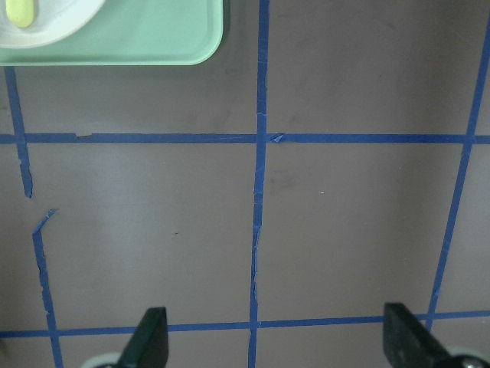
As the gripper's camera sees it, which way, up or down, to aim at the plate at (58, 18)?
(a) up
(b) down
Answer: (a) up
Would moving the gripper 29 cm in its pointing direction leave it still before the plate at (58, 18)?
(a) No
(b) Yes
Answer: (a) No
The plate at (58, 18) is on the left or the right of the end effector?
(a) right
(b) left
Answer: (b) left
